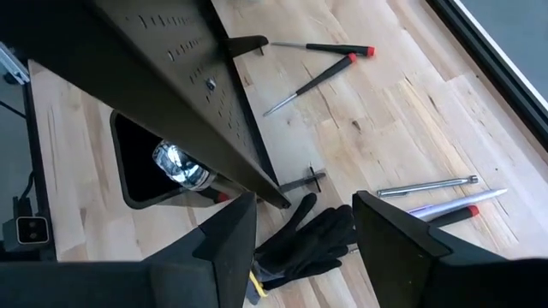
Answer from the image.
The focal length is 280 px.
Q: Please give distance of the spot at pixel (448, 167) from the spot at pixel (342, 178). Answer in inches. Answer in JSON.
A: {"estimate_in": 5.7}
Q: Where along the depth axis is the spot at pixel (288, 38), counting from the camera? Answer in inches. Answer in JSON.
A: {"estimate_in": 18.9}
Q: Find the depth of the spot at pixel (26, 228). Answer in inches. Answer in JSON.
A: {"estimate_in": 16.4}
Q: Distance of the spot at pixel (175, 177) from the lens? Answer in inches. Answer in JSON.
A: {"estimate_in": 6.2}
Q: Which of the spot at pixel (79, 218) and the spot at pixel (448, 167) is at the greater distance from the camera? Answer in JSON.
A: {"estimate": "spot at pixel (79, 218)"}
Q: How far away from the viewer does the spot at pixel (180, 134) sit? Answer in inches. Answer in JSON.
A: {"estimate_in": 3.8}
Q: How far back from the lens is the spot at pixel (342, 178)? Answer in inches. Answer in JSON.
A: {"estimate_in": 15.8}
